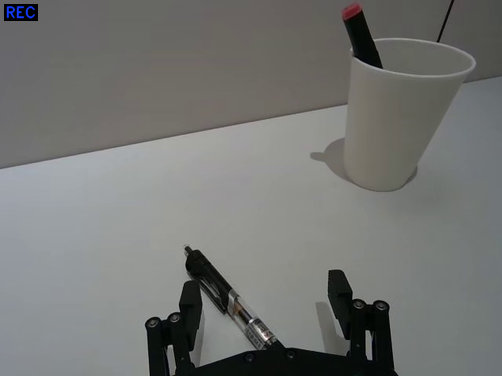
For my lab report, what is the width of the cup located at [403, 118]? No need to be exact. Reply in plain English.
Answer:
Approximately 8cm.
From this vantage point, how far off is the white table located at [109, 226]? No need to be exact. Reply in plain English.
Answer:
About 26cm from the camera.
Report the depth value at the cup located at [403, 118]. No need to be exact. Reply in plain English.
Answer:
I'd say 23cm.
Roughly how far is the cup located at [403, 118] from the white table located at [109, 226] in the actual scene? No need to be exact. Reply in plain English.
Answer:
It comes to 25cm.
